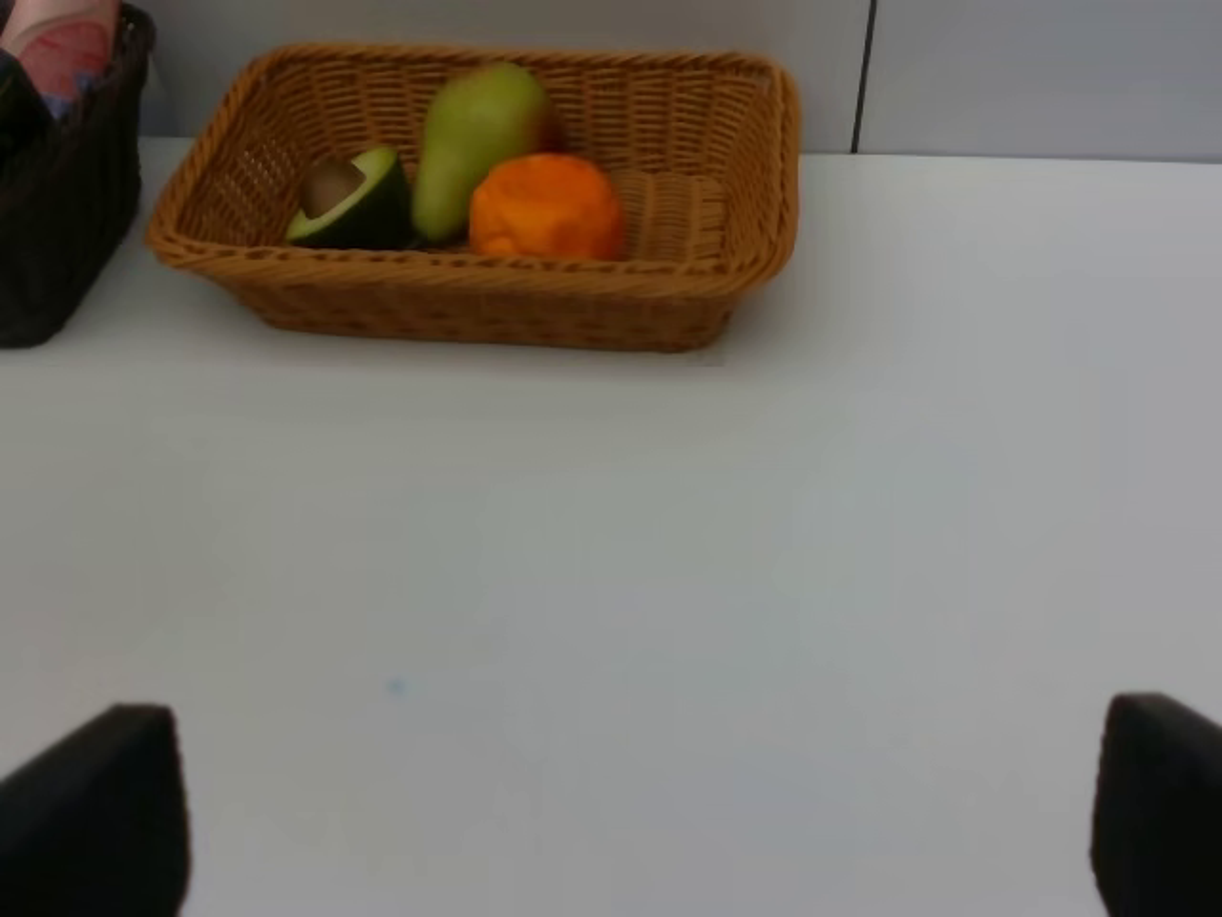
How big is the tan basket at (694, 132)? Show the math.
Real span ≈ 29.4 cm
Edges: (166, 190), (798, 204)
Apparent span = sqrt((798 - 166)^2 + (204 - 190)^2) = 632 px
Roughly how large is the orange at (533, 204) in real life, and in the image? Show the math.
Real span ≈ 7.1 cm
Edges: (472, 202), (621, 208)
Apparent span = sqrt((621 - 472)^2 + (208 - 202)^2) = 149 px
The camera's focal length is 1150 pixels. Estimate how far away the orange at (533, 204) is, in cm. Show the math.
Distance from the camera = focal length * real span / apparent span = 1150 * 7.1 / 149 = 54.8 cm
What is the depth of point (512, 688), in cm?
43.4
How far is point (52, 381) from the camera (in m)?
0.559
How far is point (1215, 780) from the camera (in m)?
0.099
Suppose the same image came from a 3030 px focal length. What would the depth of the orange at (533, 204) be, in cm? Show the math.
Distance from the camera = focal length * real span / apparent span = 3030 * 7.1 / 149 = 144.4 cm
